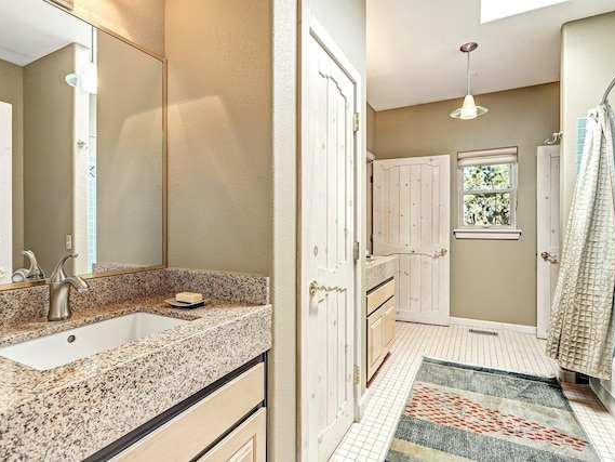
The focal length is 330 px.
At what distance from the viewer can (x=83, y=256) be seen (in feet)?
4.05

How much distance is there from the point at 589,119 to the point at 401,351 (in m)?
2.40

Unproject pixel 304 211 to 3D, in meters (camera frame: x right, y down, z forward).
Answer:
(-0.01, -0.08, 1.38)

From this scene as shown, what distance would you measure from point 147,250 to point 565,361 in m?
2.75

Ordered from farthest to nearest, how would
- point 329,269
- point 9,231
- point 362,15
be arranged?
point 362,15
point 329,269
point 9,231

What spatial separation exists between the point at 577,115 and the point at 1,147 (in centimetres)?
344

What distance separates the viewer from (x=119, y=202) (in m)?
1.39

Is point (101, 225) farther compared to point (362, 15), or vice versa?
point (362, 15)

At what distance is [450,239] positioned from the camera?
4.00 metres

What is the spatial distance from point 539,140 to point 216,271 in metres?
3.89

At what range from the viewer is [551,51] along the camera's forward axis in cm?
290

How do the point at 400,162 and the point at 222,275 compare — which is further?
the point at 400,162

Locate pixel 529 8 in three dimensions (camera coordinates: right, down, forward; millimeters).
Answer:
(1622, -1629, 2380)

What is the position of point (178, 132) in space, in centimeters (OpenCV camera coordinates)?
(-57, -43, 144)

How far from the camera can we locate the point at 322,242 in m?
1.59

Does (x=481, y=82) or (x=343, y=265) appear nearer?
(x=343, y=265)

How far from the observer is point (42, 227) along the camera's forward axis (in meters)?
1.12

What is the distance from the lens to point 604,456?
1.71 metres

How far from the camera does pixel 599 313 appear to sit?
2148mm

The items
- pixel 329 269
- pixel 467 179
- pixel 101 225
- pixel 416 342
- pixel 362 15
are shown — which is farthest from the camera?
pixel 467 179

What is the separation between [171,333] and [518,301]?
13.1 feet

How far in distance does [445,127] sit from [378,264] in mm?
2379

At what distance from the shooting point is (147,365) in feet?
2.48
